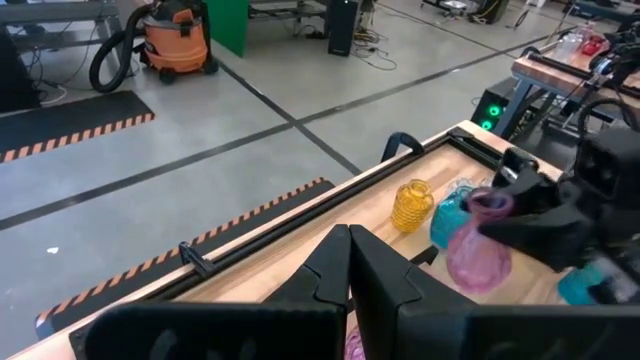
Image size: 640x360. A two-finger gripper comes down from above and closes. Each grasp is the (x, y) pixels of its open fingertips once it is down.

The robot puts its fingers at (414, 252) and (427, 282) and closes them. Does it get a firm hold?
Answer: Yes

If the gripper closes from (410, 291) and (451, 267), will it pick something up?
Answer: No

